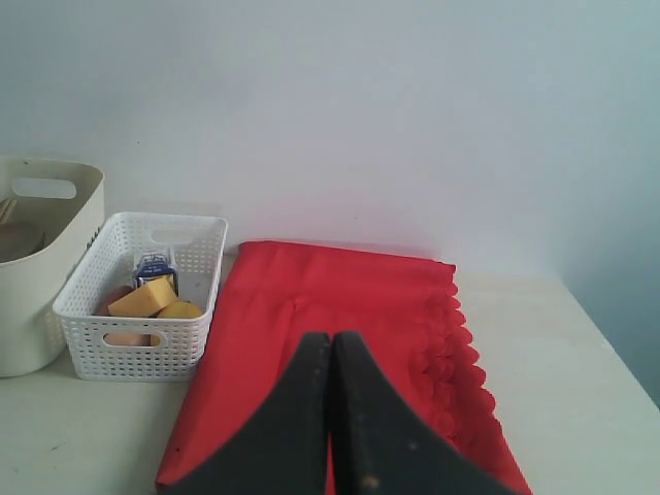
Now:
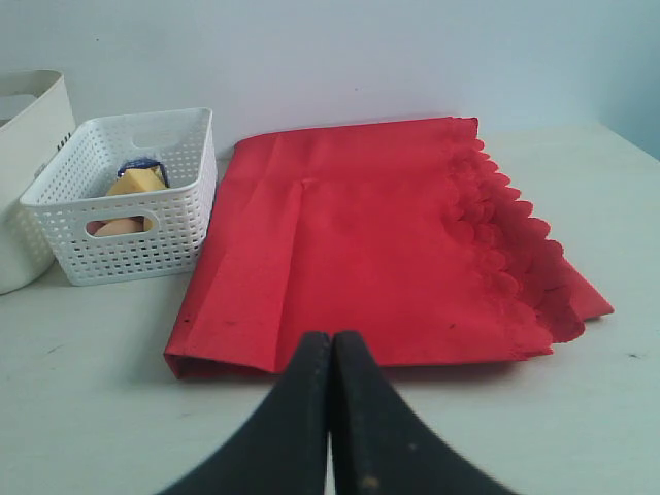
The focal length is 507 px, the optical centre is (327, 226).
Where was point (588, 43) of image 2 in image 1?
[559, 218]
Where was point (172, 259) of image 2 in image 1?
[170, 370]
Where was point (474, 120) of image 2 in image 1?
[453, 266]
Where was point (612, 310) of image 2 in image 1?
[531, 494]
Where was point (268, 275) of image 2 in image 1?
[252, 406]
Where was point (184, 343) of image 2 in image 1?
[173, 475]
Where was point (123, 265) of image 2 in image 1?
[126, 369]
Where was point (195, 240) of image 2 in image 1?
[193, 358]
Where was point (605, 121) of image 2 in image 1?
[567, 281]
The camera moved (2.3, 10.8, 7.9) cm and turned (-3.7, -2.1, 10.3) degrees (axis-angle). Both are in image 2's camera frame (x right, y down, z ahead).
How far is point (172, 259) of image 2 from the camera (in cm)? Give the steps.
In image 1: (170, 370)
Lens distortion: small
Corrected for the turn = (170, 370) rotated by (3.7, 2.1, -10.3) degrees = (217, 357)
Shift in y = 357 − 259 = 98 px
Pixels from centre = 357 − 226 = 131 px
Depth = (focal length × move down − pixels from centre × move ahead) ÷ shift = (507 × 10.8 − 131 × 7.9) ÷ 98 = (5475.6 − 1034.9) ÷ 98 = 4440.7 ÷ 98 = 45.3 cm
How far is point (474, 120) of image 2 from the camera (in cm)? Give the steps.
In image 1: (453, 266)
Lens distortion: small
Corrected for the turn = (453, 266) rotated by (3.7, 2.1, -10.3) degrees = (475, 209)
Shift in y = 209 − 120 = 89 px
Pixels from centre = 209 − 226 = -17 px
Depth = (focal length × move down − pixels from centre × move ahead) ÷ shift = (507 × 10.8 − (-17) × 7.9) ÷ 89 = (5475.6 − (-134.3)) ÷ 89 = 5609.9 ÷ 89 = 63.0 cm
